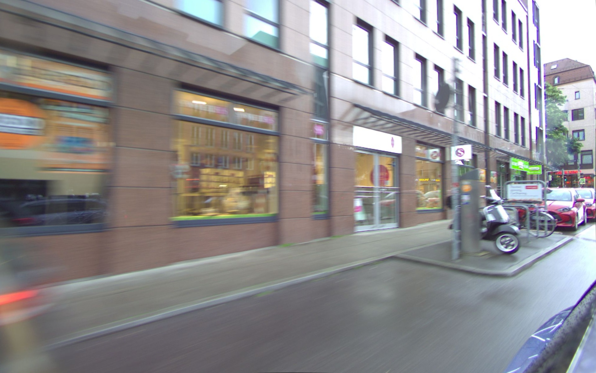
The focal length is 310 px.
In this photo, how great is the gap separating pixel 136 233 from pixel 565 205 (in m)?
13.2

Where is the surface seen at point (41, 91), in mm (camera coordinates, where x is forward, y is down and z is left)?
(4614, -1312, 3782)

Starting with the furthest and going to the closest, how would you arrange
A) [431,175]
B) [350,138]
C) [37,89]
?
[431,175] > [350,138] > [37,89]

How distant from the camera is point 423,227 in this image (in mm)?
10727

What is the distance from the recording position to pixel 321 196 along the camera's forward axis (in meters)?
8.88

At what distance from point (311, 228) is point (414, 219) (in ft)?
17.0

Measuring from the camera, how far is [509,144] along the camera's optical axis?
1873cm

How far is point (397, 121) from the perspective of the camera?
962cm

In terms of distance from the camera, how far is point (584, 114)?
51610 millimetres

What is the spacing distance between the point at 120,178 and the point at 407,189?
30.0 ft

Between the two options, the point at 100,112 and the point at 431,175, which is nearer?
the point at 100,112

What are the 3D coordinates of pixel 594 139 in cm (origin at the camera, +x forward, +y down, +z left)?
(4688, -640, -4577)

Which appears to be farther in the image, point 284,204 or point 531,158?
point 531,158

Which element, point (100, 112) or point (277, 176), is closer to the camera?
point (100, 112)

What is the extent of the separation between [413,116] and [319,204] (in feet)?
18.2

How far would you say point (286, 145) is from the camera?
7.57m

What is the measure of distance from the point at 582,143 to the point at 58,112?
56.0 meters

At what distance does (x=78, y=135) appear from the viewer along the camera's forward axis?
5032 mm

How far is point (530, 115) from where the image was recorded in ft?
72.3

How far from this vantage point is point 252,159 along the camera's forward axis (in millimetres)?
15990

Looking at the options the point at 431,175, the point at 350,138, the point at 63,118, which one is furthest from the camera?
the point at 431,175

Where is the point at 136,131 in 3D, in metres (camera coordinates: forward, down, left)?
(5.39, -0.87, 2.75)

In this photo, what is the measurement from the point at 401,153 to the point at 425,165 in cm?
412
